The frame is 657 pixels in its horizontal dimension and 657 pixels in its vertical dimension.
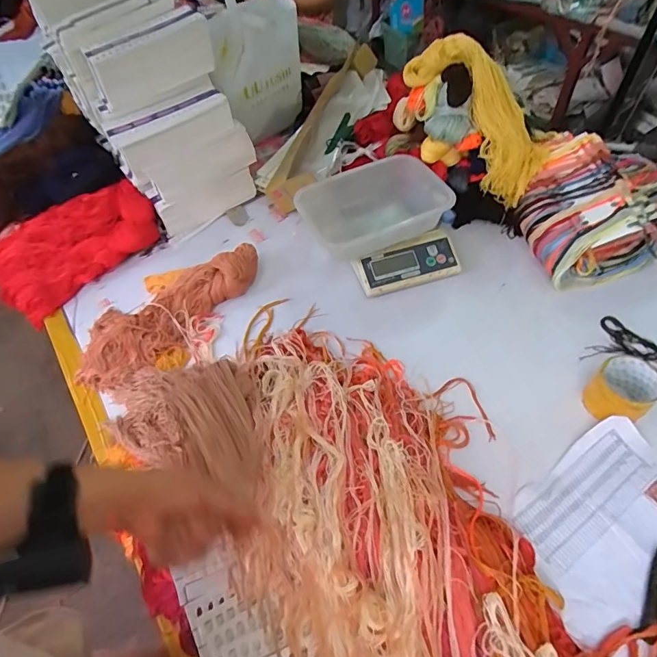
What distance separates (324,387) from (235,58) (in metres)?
0.812

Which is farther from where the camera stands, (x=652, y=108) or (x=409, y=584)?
(x=652, y=108)

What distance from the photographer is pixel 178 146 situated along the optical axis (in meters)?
0.888

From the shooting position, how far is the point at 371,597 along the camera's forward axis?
19.63 inches

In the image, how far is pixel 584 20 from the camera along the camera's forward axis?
6.609ft

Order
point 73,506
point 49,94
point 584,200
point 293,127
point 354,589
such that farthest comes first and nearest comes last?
1. point 293,127
2. point 49,94
3. point 584,200
4. point 354,589
5. point 73,506

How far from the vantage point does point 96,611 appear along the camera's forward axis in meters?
1.206

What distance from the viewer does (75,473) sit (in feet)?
1.241

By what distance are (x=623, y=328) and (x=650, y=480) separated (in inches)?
10.86

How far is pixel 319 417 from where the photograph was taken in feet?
2.208

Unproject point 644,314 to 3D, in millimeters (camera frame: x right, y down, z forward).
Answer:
(576, -26, 803)

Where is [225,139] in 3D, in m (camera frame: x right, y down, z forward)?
(-0.225, -0.412, 0.926)

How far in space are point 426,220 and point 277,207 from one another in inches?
15.27

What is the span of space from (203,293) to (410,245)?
42.8cm

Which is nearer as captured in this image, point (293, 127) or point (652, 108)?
point (293, 127)

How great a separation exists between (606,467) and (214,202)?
922mm

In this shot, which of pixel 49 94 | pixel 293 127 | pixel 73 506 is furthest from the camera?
pixel 293 127

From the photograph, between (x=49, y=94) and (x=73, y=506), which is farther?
(x=49, y=94)

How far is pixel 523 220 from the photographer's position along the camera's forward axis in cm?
91.0

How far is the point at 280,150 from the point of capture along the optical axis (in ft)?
3.657

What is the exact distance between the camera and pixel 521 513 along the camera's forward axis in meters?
0.608

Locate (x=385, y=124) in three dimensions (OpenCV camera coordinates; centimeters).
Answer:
(13.8, -50.0, 105.4)

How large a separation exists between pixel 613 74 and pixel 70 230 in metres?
2.610
